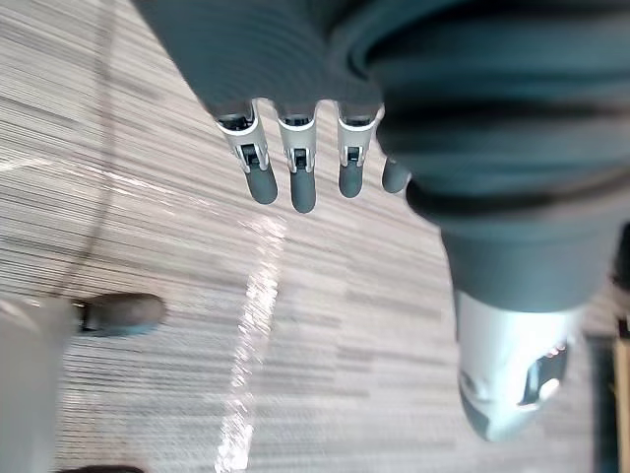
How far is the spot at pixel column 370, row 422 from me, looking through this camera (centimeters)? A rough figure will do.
63 cm
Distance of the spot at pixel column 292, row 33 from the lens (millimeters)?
61 mm
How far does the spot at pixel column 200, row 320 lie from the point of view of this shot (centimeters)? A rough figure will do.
51 cm
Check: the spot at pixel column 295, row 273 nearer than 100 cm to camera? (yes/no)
yes
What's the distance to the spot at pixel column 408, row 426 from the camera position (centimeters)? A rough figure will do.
67 cm
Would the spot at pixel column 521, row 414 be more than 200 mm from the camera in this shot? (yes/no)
no
